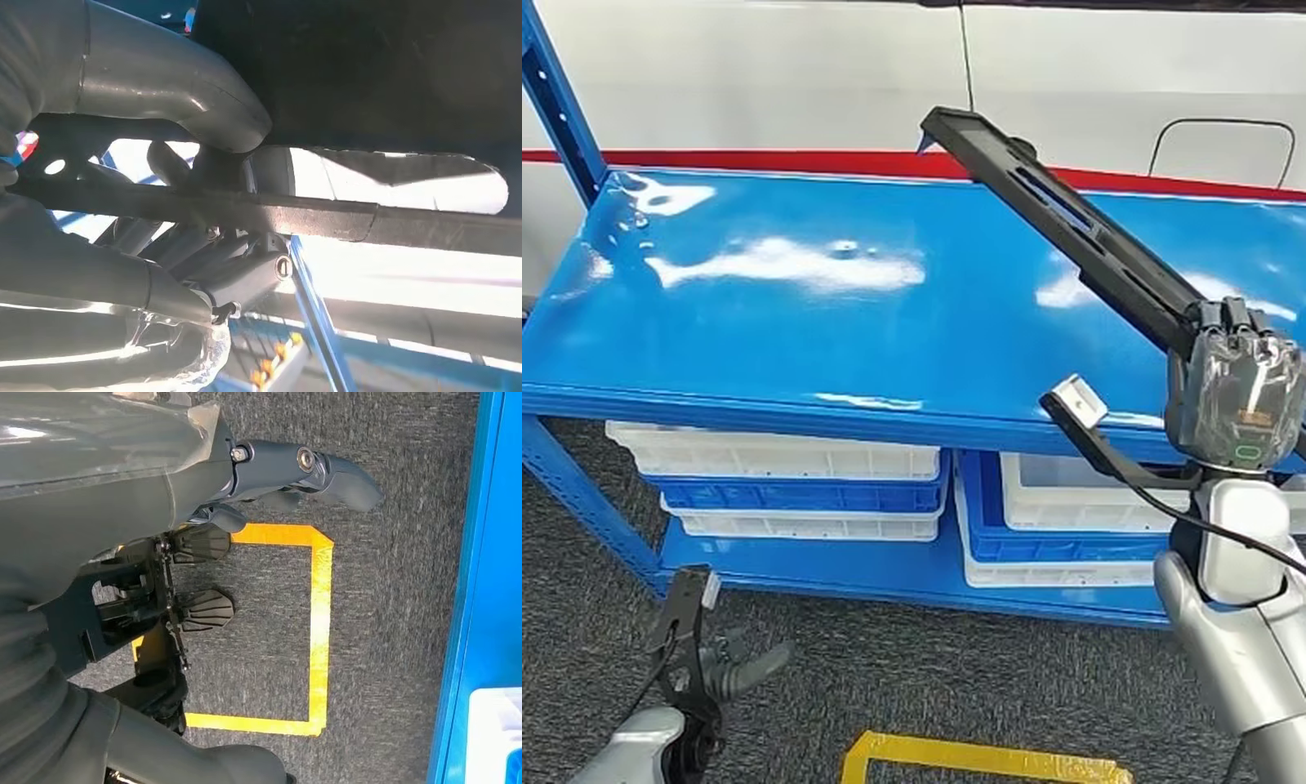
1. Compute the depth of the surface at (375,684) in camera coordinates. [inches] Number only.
30.8
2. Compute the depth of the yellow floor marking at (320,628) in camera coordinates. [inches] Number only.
30.4
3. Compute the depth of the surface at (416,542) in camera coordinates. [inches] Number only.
26.8
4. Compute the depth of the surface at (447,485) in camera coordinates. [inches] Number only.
25.3
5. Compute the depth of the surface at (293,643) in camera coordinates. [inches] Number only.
31.3
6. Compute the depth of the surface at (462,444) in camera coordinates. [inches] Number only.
24.3
